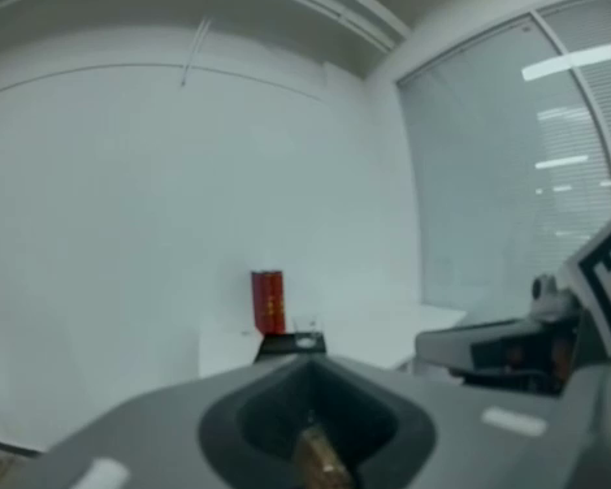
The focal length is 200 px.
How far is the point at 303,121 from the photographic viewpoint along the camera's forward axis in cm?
111.2

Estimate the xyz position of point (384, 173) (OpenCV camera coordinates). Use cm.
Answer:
(57.3, -52.6, 135.1)

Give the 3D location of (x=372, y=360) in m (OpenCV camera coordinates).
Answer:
(0.205, 0.355, 0.522)

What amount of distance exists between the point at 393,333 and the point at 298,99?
140.5cm

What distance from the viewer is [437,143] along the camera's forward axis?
39.46 inches

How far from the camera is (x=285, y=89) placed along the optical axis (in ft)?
3.512

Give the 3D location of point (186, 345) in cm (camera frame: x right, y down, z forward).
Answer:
(-52.9, 43.8, 72.6)

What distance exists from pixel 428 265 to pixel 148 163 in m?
1.565

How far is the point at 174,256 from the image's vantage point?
74.6cm

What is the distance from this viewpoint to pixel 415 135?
1.120m

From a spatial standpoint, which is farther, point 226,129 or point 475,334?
point 226,129

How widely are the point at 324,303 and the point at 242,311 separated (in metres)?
0.464

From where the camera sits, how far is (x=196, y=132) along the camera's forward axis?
2.685 feet

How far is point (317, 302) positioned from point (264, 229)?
49.6 centimetres

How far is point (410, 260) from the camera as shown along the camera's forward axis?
1179 mm

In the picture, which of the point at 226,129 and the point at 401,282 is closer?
the point at 226,129

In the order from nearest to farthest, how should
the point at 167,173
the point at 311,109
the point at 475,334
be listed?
the point at 475,334 < the point at 167,173 < the point at 311,109

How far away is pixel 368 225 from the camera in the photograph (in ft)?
4.274

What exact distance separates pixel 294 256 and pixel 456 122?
4.021 feet

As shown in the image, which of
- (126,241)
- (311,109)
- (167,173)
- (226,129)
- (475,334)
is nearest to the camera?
(475,334)

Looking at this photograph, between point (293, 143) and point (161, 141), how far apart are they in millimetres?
676

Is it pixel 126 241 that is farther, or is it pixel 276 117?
pixel 276 117

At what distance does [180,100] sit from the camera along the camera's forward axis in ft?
2.547
